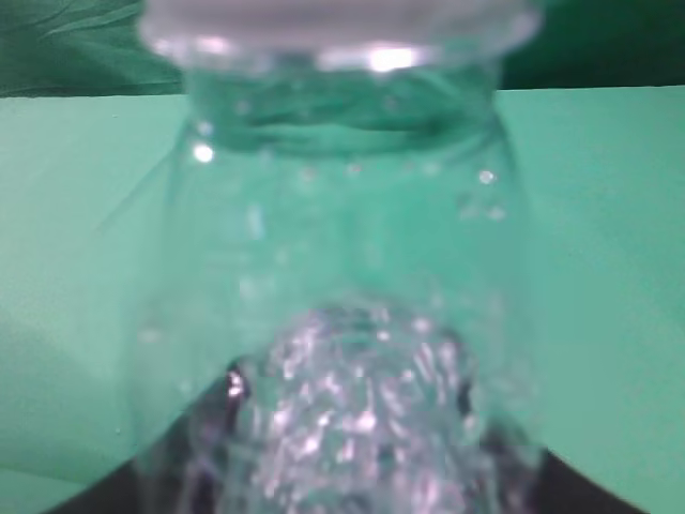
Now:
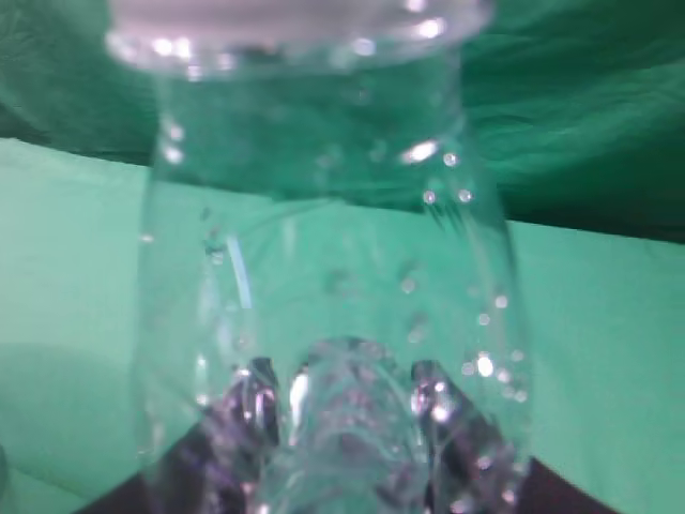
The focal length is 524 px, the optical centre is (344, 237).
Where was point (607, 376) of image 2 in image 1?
[658, 202]
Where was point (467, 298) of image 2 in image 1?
[455, 151]
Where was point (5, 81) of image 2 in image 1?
out of view
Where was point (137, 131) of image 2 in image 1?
[33, 51]
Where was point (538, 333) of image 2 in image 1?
[555, 175]
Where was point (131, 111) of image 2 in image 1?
[23, 26]
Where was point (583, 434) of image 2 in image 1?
[646, 263]
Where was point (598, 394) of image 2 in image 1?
[653, 221]
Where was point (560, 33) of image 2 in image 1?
out of view
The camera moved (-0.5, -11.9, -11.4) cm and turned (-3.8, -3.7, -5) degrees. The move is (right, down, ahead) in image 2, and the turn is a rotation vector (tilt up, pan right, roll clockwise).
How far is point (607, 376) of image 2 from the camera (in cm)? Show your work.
Match in image 1: (658, 202)
Lens distortion: small
Without the rotation = (658, 202) rotated by (3.8, 3.7, 5) degrees = (711, 195)
Parallax in y = 195 - 376 = -181 px
Pixels from centre = 195 - 237 = -42 px
Depth = (focal length * move down - pixels from centre * move ahead) / parallax = (524 * (-11.9) - (-42) * (-11.4)) / (-181) = (-6235.6 - 478.8) / (-181) = -6714.4 / (-181) = 37.1 cm
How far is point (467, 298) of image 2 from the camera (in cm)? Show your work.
Match in image 1: (455, 151)
Lens distortion: small
Without the rotation = (455, 151) rotated by (3.8, 3.7, 5) degrees = (501, 125)
Parallax in y = 125 - 298 = -173 px
Pixels from centre = 125 - 237 = -112 px
Depth = (focal length * move down - pixels from centre * move ahead) / parallax = (524 * (-11.9) - (-112) * (-11.4)) / (-173) = (-6235.6 - 1276.8) / (-173) = -7512.4 / (-173) = 43.4 cm
